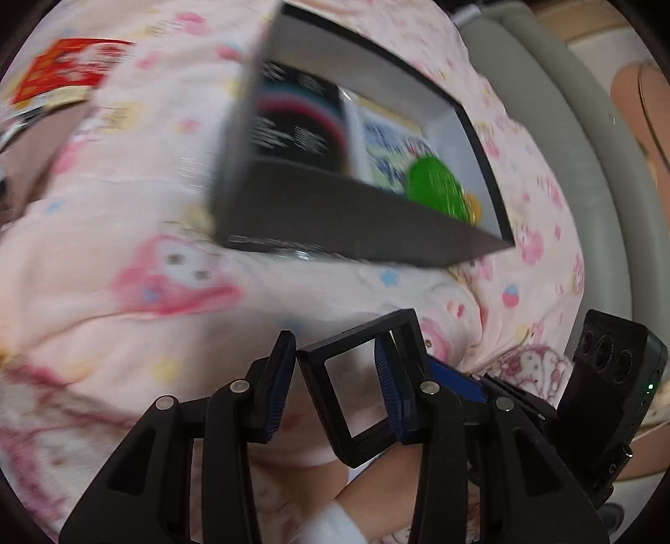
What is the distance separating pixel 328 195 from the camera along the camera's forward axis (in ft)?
0.430

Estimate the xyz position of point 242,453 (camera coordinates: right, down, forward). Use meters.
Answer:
(-0.024, 0.048, 0.053)

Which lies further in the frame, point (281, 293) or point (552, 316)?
point (552, 316)

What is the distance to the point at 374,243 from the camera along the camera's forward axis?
0.208 meters

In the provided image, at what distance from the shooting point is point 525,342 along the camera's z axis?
0.987ft

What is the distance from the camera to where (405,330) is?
0.440 ft

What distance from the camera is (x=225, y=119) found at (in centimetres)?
19.6

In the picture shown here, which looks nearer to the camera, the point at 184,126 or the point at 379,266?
the point at 184,126

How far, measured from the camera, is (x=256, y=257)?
0.191 metres

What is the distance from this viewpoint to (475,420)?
6.4 cm

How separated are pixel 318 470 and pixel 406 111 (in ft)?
1.502

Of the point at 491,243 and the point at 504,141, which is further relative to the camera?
the point at 504,141

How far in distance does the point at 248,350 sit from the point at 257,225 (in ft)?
0.263

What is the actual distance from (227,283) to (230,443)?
0.434 feet

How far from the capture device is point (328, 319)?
0.658ft

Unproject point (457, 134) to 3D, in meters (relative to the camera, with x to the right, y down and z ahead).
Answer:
(0.184, -0.205, 0.309)

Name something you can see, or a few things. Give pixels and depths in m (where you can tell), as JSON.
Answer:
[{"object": "clear window", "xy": [351, 439]}, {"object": "pink cartoon-print blanket", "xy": [125, 209], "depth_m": 0.126}, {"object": "black booklet", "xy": [293, 121], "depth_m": 0.192}, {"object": "black open box", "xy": [335, 217], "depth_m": 0.158}]

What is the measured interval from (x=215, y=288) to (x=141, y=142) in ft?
0.453
